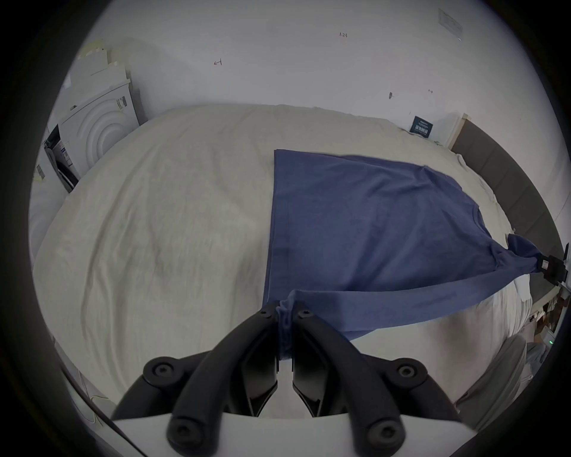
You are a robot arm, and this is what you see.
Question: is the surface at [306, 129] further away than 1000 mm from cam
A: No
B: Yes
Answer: A

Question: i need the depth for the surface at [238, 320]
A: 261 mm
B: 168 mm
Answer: B

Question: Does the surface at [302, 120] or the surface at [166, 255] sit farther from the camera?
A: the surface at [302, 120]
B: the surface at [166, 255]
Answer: A

